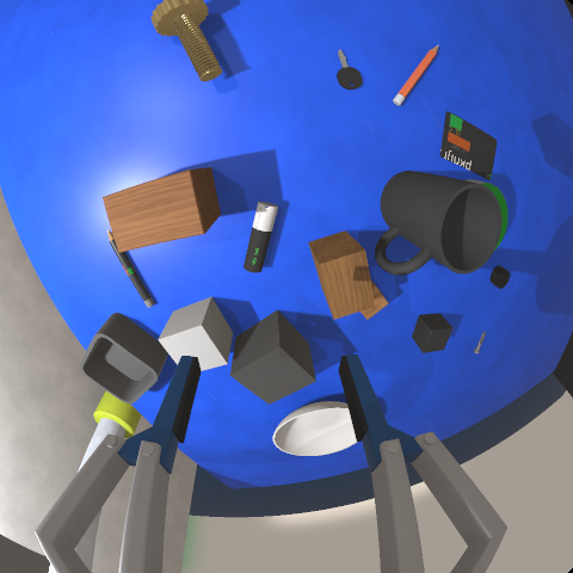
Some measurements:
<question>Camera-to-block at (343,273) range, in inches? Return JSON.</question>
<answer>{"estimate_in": 7.9}</answer>
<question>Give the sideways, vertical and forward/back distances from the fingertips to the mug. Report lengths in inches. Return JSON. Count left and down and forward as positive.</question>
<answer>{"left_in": -4.3, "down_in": -2.2, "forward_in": 3.0}</answer>
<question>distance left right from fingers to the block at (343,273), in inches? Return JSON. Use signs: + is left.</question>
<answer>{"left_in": -2.3}</answer>
